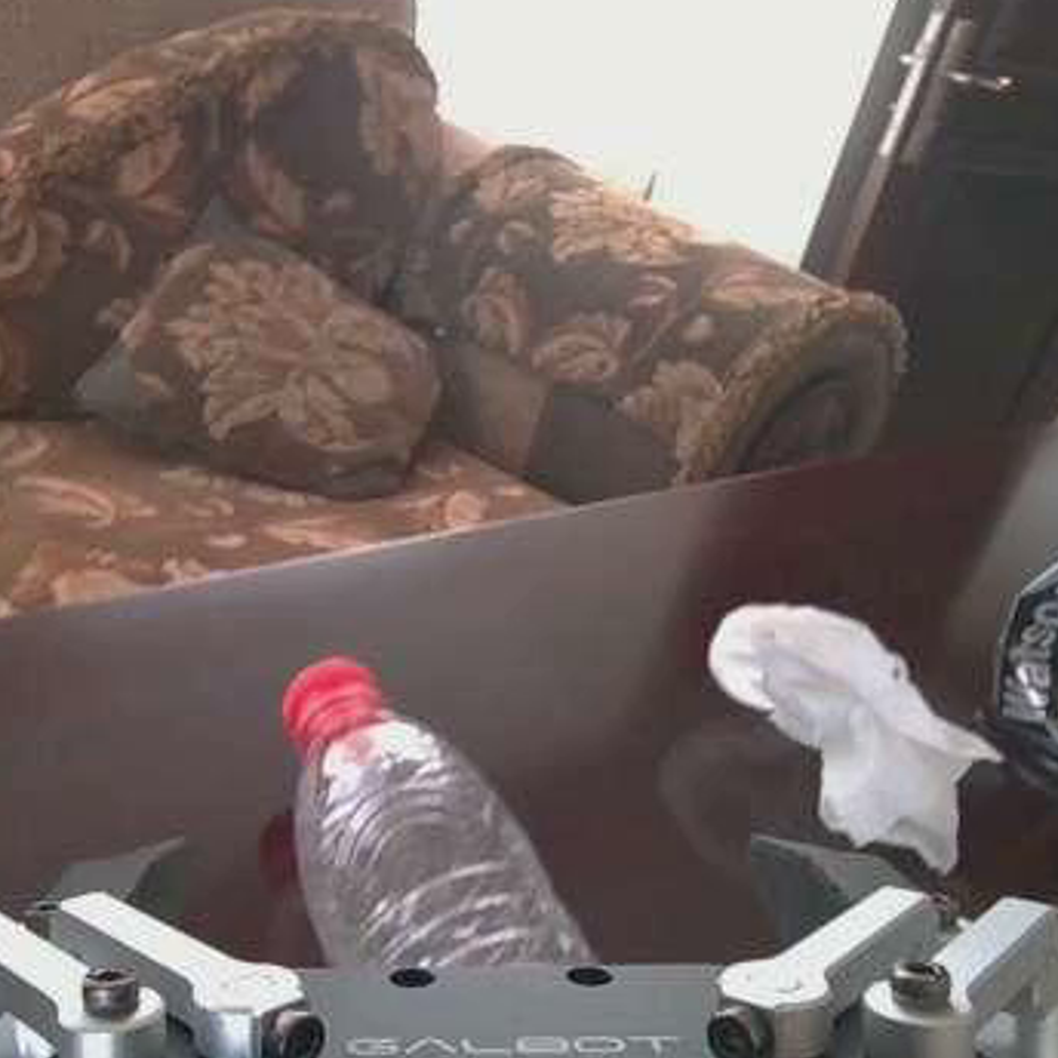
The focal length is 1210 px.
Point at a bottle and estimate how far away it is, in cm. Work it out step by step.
Location: (413, 853)
Endpoints: (304, 897), (493, 789)
Apparent span = sqrt((493 - 304)**2 + (897 - 789)**2) = 218 px
Actual span ~ 5.9 cm
Depth = focal length * actual span / apparent span = 1210 * 5.9 / 218 = 32.7 cm
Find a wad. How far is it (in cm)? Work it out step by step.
Location: (835, 711)
Endpoints: (730, 614), (958, 834)
Apparent span = sqrt((958 - 730)**2 + (834 - 614)**2) = 317 px
Actual span ~ 11.2 cm
Depth = focal length * actual span / apparent span = 1210 * 11.2 / 317 = 42.8 cm
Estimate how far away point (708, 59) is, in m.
2.354
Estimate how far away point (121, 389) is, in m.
1.359
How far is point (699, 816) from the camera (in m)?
0.427
